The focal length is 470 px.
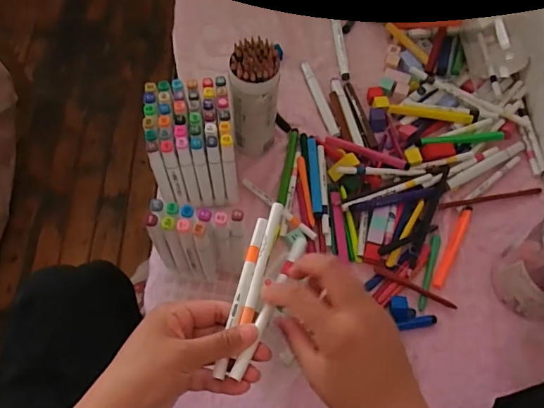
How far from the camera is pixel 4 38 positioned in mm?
1481

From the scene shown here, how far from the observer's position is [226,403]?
0.555 metres

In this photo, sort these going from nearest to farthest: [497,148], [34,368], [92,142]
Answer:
[34,368] < [497,148] < [92,142]

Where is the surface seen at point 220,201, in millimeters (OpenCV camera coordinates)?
(-74, -4, 664)

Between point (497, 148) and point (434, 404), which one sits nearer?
point (434, 404)

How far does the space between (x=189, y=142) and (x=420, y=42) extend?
0.487 metres

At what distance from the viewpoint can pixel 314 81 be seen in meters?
0.780

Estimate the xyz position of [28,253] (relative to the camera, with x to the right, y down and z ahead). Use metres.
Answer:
(-0.643, 0.131, 1.207)

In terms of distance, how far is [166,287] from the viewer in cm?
62.4

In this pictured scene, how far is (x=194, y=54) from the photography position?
0.813 meters

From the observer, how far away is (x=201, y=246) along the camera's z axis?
0.518 meters

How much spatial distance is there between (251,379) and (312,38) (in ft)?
2.107

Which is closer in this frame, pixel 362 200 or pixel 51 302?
pixel 51 302

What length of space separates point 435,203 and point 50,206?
102.5 centimetres

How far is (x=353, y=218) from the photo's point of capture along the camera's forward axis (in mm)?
657

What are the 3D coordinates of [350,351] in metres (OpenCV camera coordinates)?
(0.054, 0.103, 0.328)

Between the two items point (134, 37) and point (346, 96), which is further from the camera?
point (134, 37)

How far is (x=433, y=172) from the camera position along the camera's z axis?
696mm

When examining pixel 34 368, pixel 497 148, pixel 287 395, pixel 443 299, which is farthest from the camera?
pixel 497 148

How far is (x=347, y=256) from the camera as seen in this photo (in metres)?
0.640

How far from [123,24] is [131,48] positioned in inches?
3.73

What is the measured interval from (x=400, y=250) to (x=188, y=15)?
563mm

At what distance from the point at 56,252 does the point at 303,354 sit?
102.8 cm
